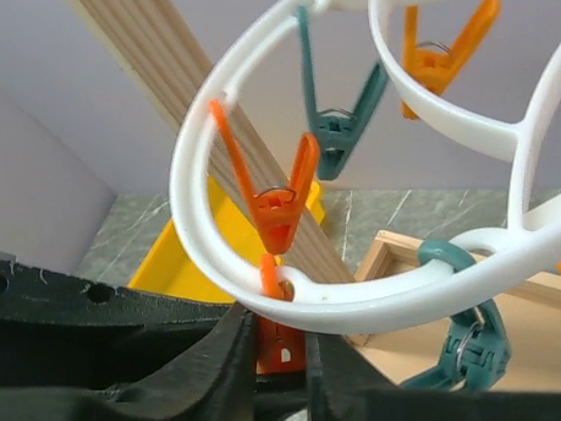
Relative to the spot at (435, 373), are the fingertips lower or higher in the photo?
higher
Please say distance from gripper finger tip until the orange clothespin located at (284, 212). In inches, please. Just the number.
1.6
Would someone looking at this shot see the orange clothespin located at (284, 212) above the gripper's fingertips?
yes
